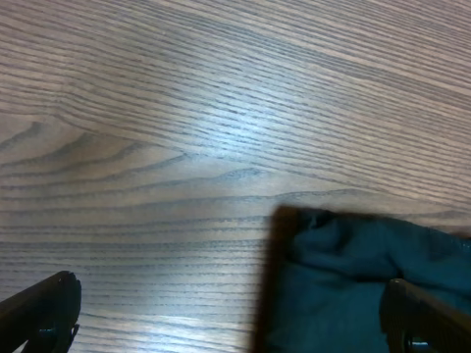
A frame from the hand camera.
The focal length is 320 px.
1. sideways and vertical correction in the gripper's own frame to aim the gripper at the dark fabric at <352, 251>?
You'd move 8.9 centimeters right and 8.1 centimeters down.
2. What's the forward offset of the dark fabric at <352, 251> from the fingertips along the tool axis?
11.7 centimeters forward.
